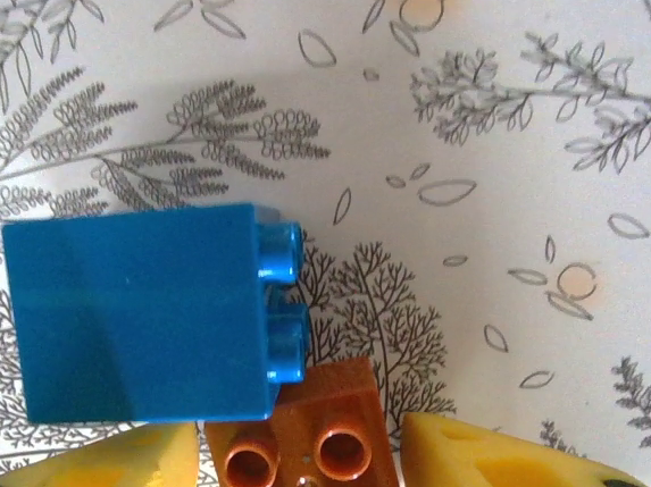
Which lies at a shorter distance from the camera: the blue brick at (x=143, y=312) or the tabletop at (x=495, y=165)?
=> The blue brick sits closer.
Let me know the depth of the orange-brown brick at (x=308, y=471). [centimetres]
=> 7.5 centimetres.
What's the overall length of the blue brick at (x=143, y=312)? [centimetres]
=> 4.6 centimetres, roughly.
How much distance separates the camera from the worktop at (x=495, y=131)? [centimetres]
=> Maybe 8.7 centimetres.
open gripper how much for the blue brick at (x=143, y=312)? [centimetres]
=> Looks like 3.1 centimetres.
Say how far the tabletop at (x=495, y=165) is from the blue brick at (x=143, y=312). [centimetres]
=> It's about 7.2 centimetres.
